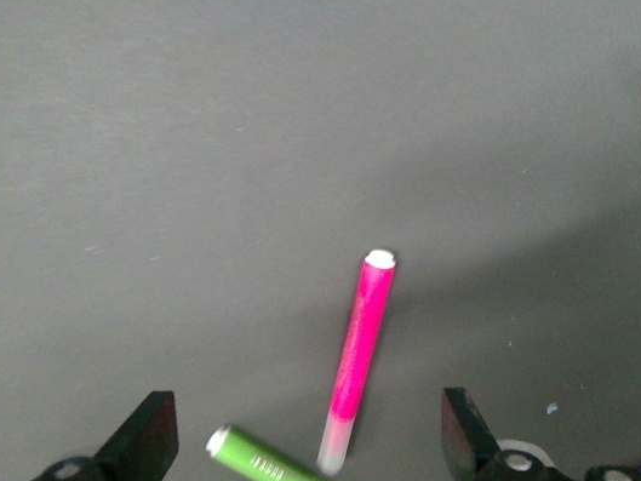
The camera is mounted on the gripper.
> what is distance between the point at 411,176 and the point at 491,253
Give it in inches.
2.3 in
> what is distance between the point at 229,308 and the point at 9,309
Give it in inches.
4.7 in
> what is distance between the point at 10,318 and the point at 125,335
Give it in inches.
2.5 in
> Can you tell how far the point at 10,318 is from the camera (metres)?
0.261 m
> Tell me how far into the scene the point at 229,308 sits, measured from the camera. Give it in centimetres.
25.5 cm
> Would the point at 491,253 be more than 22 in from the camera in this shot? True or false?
false
